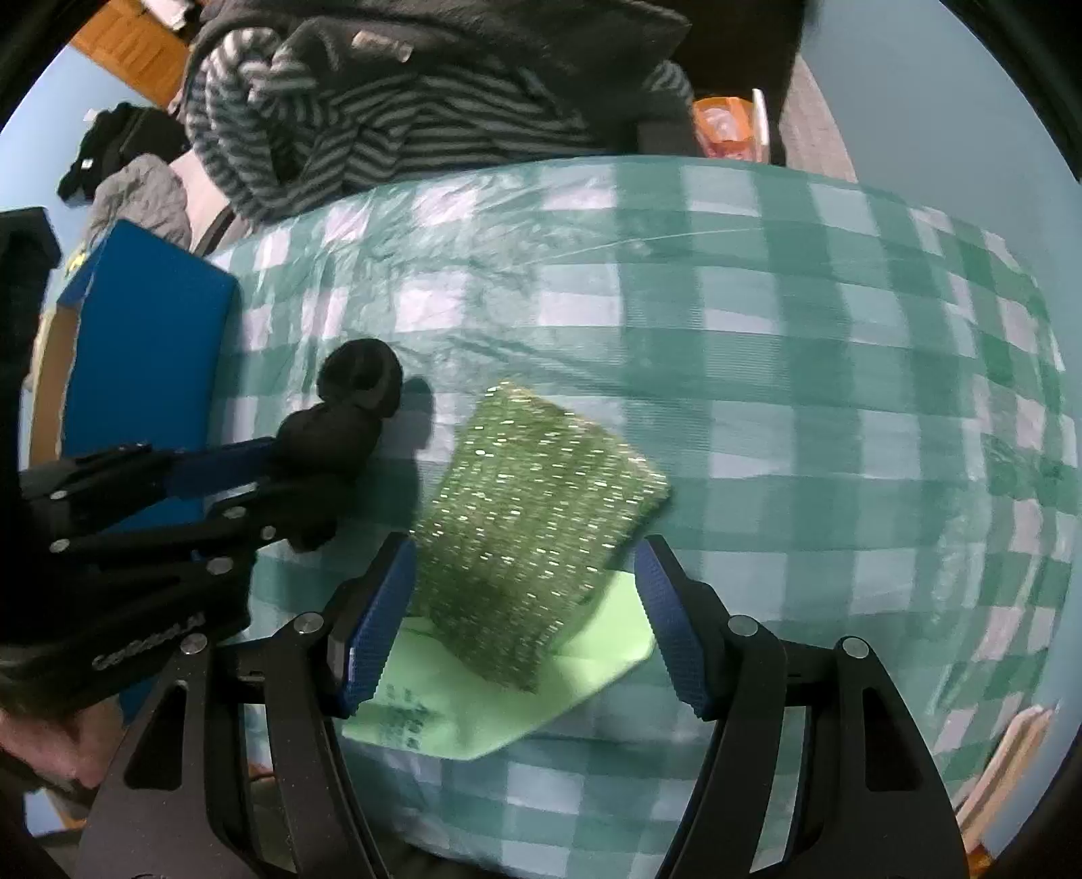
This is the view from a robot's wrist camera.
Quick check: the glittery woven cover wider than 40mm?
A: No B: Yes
B
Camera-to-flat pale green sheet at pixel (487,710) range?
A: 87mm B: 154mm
B
